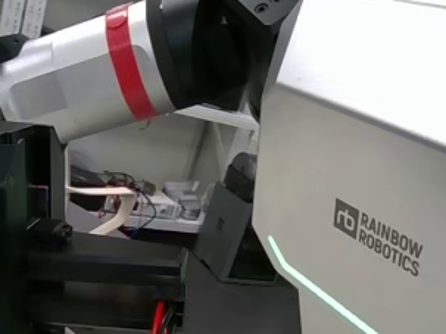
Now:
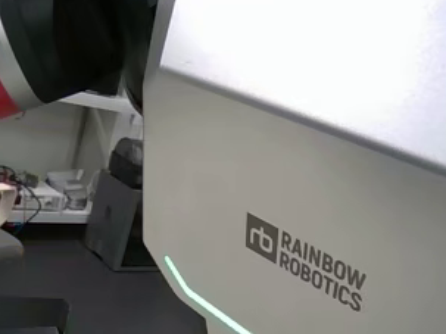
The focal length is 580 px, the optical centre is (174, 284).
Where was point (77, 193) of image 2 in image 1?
[191, 203]
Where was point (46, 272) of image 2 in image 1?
hidden
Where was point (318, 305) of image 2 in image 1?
[386, 272]
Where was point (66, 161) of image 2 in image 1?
[184, 172]
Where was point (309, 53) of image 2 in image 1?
[393, 74]
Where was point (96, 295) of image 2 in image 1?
[200, 302]
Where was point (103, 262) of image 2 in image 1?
[211, 272]
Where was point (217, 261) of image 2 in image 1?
[310, 239]
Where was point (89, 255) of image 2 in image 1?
[197, 263]
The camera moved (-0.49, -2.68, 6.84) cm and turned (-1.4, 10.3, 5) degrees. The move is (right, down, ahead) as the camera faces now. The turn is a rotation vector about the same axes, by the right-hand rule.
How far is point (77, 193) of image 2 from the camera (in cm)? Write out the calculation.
Match in image 1: (191, 203)
Lens distortion: small
Corrected for the turn = (191, 203) rotated by (1.4, -10.3, -5) degrees = (78, 191)
Disparity in y = 191 - 193 = -2 px, too small to triangulate
Depth ≈ 380.8 cm
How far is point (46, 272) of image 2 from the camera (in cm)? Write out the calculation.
Match in image 1: hidden, so can't triangulate
Depth ≈ 327.5 cm
